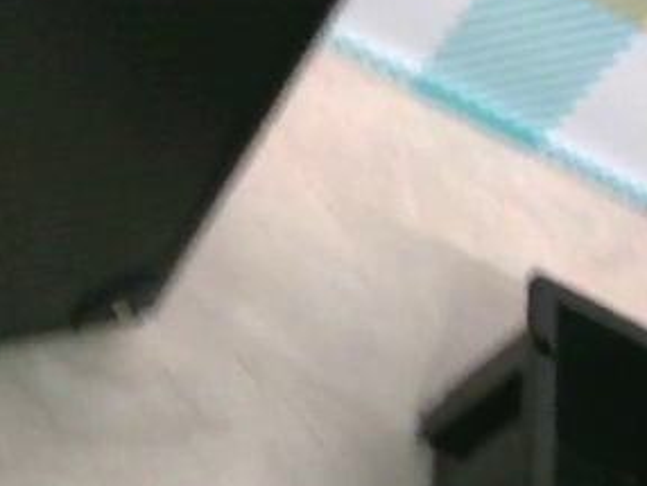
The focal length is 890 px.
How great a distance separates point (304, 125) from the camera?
443mm

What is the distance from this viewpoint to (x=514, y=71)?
0.522 m

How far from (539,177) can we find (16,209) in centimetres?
35.0

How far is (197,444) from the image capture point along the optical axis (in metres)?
0.316

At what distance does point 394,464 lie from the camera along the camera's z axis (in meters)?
0.350

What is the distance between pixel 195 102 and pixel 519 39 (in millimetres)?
333

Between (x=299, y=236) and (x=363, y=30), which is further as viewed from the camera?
(x=363, y=30)

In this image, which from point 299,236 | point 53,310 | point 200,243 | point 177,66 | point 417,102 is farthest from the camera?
point 417,102

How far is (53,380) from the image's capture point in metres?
0.304

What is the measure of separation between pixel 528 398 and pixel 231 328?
12.0cm

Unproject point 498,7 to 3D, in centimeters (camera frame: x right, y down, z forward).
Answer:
(9.6, -12.9, 49.5)

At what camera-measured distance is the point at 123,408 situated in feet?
1.018

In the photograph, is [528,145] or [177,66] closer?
[177,66]

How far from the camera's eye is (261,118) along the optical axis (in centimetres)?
23.9

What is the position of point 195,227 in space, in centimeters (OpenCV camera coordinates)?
(-4.0, -0.5, 27.7)

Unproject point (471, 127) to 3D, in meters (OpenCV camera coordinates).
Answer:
(0.083, -0.065, 0.509)

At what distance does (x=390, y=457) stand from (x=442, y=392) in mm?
33

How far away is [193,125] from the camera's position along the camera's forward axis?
224 millimetres

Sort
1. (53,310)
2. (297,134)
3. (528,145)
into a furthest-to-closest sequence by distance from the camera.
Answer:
(528,145) → (297,134) → (53,310)

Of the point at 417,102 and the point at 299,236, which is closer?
the point at 299,236

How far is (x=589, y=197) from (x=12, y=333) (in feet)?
1.146

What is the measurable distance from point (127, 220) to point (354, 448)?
144 millimetres

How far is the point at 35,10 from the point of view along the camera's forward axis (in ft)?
0.543
